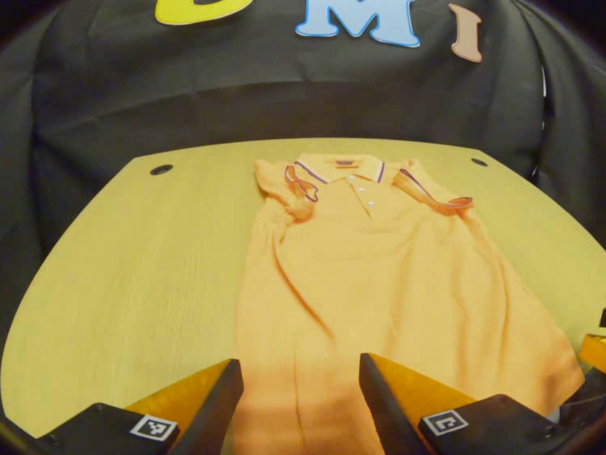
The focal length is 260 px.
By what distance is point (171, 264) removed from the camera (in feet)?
0.96

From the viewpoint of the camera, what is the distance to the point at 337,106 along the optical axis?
691mm

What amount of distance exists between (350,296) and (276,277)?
8.4cm

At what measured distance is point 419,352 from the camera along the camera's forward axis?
0.20 metres

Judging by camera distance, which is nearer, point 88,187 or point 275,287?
point 275,287

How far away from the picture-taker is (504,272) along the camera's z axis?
0.26 meters

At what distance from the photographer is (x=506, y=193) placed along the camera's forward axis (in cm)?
46.7

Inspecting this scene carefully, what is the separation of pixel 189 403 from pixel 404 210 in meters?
0.39

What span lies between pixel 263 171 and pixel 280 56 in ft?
1.51

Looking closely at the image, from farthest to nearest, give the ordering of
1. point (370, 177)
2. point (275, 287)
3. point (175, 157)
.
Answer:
1. point (175, 157)
2. point (370, 177)
3. point (275, 287)

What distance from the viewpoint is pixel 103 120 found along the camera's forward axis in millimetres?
580

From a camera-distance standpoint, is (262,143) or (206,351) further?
(262,143)

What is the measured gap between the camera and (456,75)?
574 millimetres

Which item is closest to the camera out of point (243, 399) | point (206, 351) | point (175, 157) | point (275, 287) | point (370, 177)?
point (243, 399)

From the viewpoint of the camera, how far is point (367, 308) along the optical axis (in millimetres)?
241

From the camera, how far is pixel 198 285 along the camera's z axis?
10.50 inches

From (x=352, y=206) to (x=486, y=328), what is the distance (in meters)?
0.28

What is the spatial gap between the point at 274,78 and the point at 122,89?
482 millimetres

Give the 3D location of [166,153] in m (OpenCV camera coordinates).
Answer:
(-0.393, -0.251, 0.647)

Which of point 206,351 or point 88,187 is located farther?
point 88,187

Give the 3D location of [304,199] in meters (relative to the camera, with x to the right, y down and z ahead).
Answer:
(0.002, -0.044, 0.352)

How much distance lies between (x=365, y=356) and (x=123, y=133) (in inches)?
35.32

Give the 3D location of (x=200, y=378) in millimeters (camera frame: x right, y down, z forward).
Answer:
(-53, 87, 103)
